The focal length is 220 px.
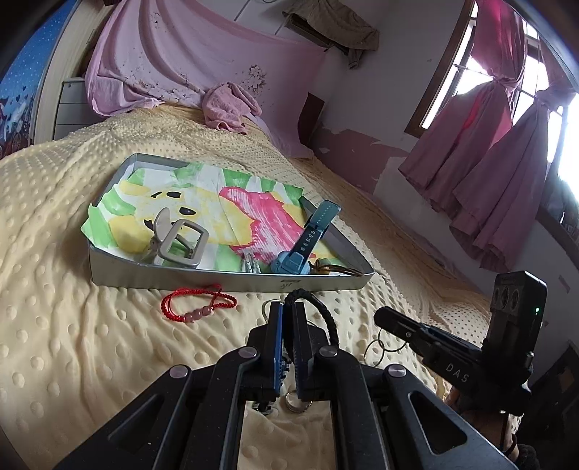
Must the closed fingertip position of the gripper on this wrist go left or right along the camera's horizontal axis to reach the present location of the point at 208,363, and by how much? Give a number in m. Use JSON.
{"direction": "left", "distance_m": 0.054}

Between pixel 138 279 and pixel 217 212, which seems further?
pixel 217 212

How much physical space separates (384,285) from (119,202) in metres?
0.422

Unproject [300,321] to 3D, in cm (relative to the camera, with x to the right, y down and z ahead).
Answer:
(0.7, 3.2, 9.7)

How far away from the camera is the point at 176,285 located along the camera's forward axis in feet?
0.522

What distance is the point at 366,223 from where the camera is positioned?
34.13 inches

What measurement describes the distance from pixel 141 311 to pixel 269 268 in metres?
0.150

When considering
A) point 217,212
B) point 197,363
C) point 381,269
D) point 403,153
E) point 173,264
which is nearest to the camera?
point 197,363

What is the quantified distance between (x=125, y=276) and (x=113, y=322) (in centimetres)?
3.6

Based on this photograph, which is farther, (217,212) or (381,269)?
(381,269)

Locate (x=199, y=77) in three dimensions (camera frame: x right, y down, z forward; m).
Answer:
(-0.541, -1.091, 0.998)

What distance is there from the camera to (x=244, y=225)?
314 millimetres

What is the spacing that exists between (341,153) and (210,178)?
4.620 feet

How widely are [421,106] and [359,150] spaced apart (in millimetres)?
545

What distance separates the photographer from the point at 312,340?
0.086 meters

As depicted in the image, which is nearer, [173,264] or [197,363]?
[197,363]

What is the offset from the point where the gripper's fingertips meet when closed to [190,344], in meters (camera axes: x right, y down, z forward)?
(-0.067, 0.030, 0.006)

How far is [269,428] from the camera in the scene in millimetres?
115

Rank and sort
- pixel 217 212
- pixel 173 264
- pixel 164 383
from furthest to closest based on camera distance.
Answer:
pixel 217 212 → pixel 173 264 → pixel 164 383

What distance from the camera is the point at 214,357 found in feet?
0.461

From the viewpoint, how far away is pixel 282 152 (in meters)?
1.366

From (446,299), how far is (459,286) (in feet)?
0.621

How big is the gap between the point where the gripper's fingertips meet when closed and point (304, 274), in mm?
114

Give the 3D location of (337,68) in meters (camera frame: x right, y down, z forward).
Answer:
(0.445, -1.593, 1.406)

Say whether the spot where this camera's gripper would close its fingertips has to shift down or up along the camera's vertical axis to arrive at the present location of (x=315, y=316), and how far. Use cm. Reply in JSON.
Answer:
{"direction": "down", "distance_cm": 3.2}

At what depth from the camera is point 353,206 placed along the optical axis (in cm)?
98.7

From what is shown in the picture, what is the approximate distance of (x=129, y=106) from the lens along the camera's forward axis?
726mm
